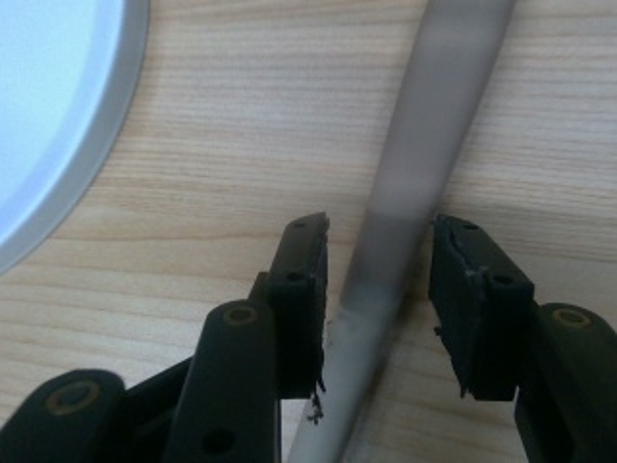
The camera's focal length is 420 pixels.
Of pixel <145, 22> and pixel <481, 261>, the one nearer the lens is pixel <481, 261>.
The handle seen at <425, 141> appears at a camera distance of 9.1 centimetres.
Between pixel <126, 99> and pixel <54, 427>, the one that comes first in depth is pixel <54, 427>.
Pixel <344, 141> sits 13.0 centimetres from the camera.
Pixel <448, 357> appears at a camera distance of 11.7 centimetres.
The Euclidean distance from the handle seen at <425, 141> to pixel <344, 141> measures 4.2 centimetres.
